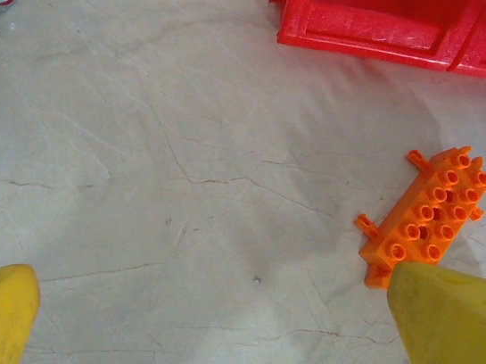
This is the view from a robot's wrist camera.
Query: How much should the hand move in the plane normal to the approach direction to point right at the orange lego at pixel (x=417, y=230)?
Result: right 12.0 cm, then down 5.7 cm
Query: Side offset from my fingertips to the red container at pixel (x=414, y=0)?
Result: right 15.5 cm
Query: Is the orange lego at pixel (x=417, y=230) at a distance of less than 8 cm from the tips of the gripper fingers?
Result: no
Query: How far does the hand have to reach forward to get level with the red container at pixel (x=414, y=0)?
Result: 21.7 cm
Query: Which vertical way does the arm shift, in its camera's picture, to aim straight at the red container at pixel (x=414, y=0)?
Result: up
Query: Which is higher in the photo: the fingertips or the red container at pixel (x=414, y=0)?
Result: the red container at pixel (x=414, y=0)
